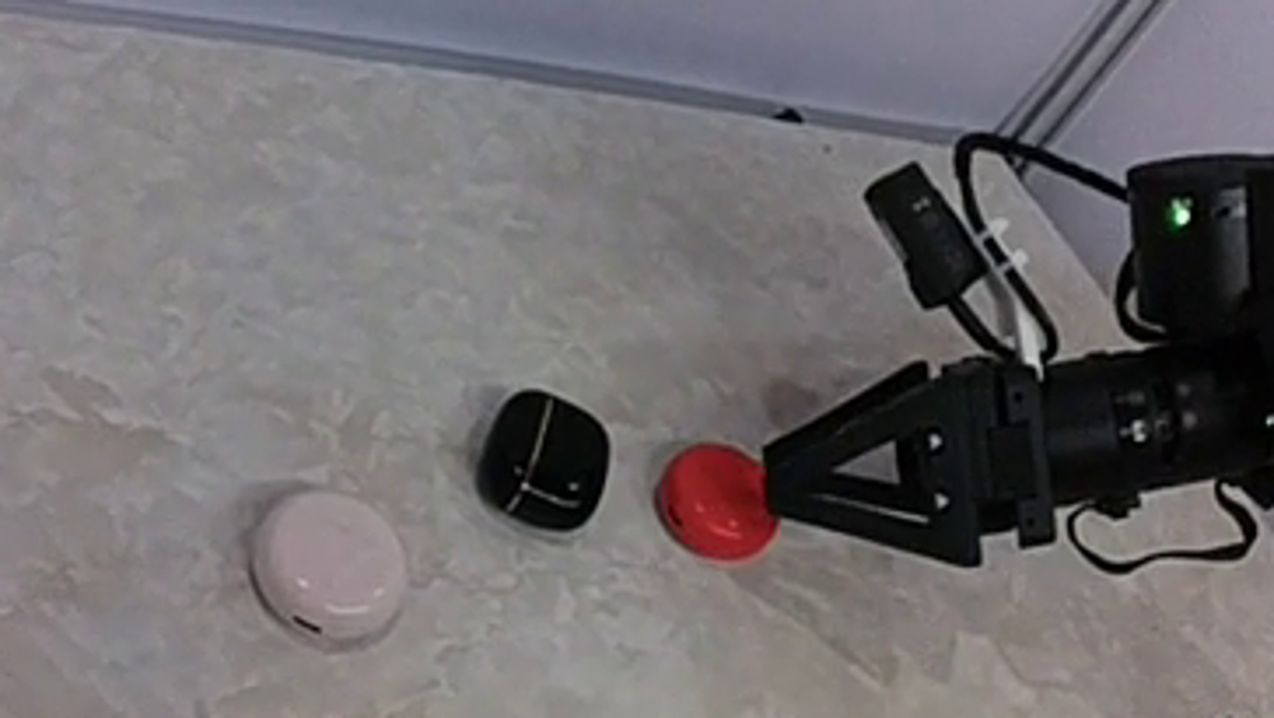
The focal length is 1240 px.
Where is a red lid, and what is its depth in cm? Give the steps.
Pixel: (719, 520)
Edges: (699, 445), (730, 563)
Size in the image = sqrt((730 - 699)^2 + (563 - 445)^2) = 122 px
Physical size ≈ 4.7 cm
Depth = focal length * physical size / size in the image = 1240 * 4.7 / 122 = 47.8 cm
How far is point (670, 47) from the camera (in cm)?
73.5
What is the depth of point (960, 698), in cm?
46.6
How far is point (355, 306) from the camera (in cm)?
46.7
